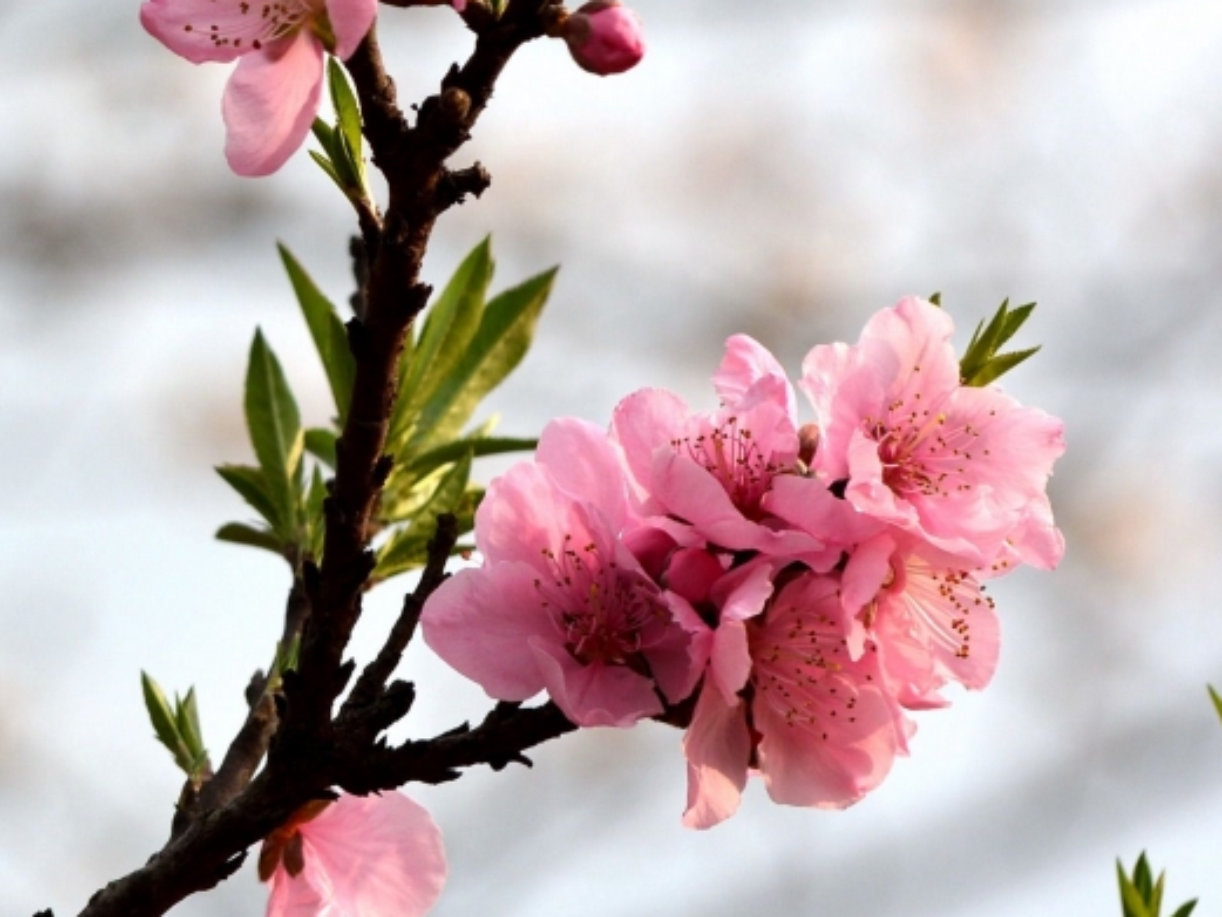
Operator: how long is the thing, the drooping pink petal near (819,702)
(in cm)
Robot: around 2.4 centimeters
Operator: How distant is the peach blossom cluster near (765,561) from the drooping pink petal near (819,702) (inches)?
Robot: around 0.7 inches
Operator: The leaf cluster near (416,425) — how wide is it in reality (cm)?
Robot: around 4.0 centimeters
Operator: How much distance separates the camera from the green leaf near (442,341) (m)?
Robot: around 0.444 meters
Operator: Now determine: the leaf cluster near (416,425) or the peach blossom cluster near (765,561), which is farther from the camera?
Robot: the leaf cluster
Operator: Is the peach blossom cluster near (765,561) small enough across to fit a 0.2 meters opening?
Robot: yep
